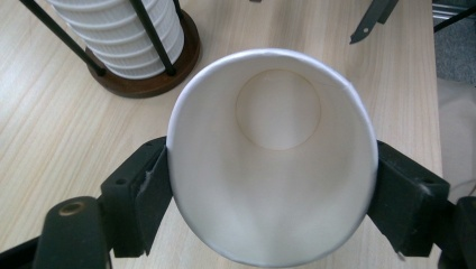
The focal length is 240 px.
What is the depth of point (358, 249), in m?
0.178
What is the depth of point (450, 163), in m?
0.279
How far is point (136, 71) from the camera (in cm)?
20.6
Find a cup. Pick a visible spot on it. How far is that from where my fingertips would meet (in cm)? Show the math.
Where the fingertips would meet: pixel (259, 150), depth ≈ 11.4 cm
Cup: pixel (272, 142), depth ≈ 15.5 cm
Ahead = object depth − fingertip depth = 15.5 − 11.4 = 4.1 cm
Right of the fingertips ≈ 1.2 cm
Down from the fingertips ≈ -0.2 cm
Straight-line distance = √(ahead² + right² + down²) = √(4.1² + 1.2² + (-0.2)²) = 4.3 cm
